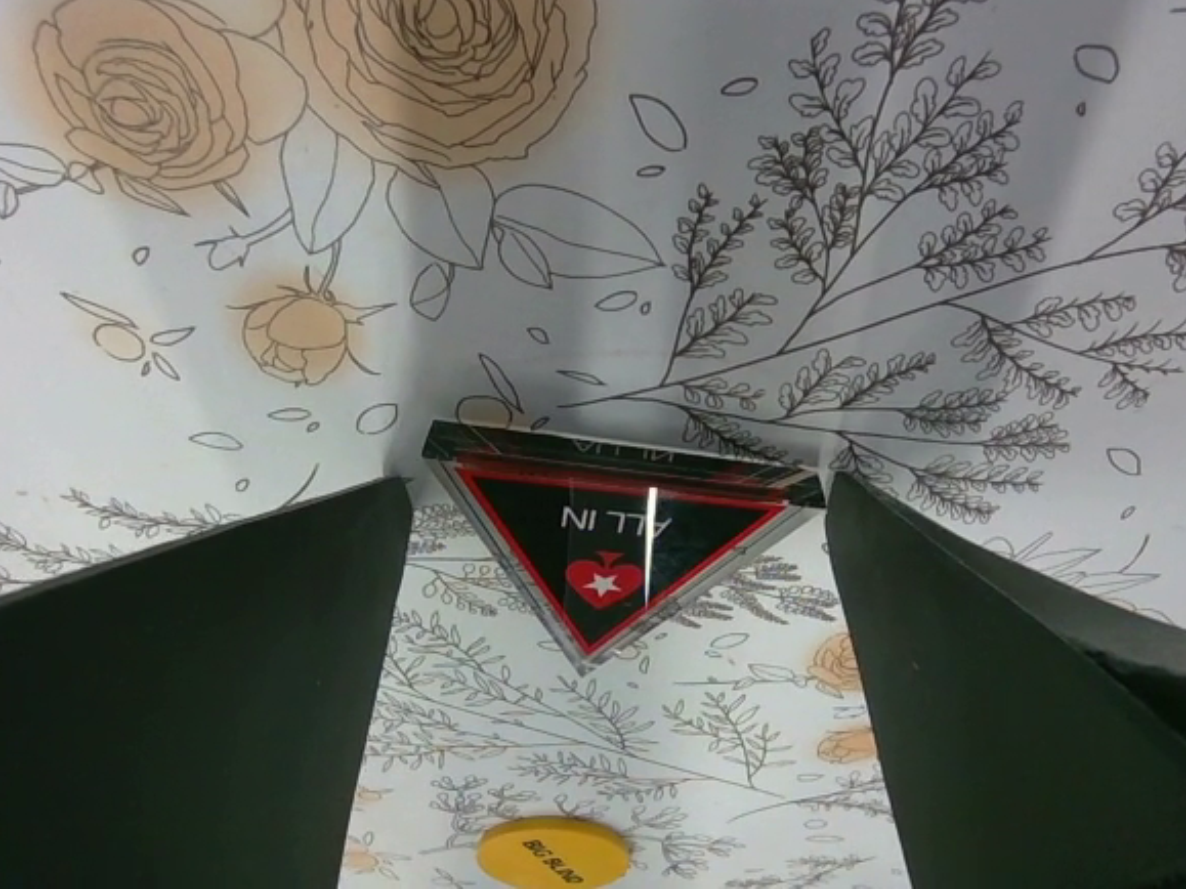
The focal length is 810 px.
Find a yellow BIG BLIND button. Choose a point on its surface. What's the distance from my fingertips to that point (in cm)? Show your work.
Where the fingertips would meet: at (613, 495), depth ≈ 14.9 cm
Yellow BIG BLIND button: at (535, 853), depth ≈ 24.7 cm
Forward = object depth − fingertip depth = 24.7 − 14.9 = 9.8 cm
Right of the fingertips ≈ -2.6 cm
Down from the fingertips ≈ 12.3 cm
Distance = √(forward² + right² + down²) = √(9.8² + (-2.6)² + 12.3²) = 15.9 cm
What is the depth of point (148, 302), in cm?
12.5
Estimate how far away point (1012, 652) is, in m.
0.079
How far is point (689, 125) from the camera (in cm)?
10.8
